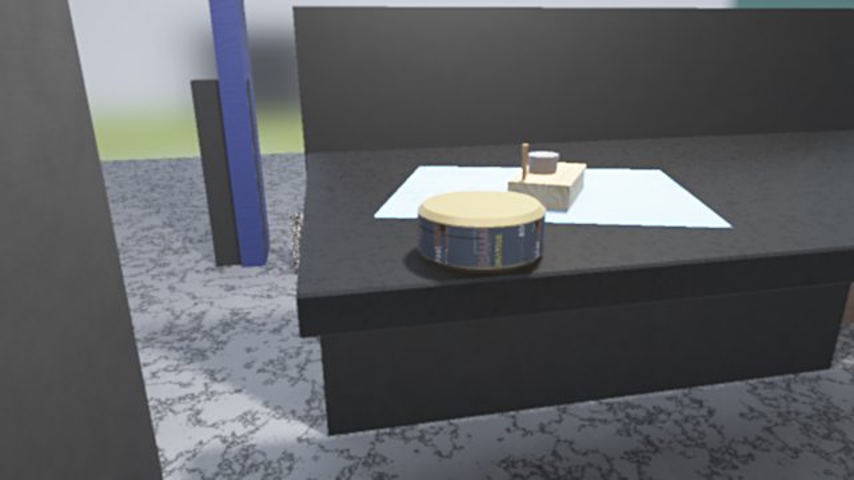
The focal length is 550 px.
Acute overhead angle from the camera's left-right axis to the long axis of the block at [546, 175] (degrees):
67
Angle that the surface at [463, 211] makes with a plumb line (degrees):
89
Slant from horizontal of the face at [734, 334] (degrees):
90
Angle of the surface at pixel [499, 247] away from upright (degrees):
0
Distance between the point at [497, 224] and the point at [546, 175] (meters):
0.189
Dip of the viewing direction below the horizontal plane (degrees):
18
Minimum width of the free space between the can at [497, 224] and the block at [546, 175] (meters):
0.077
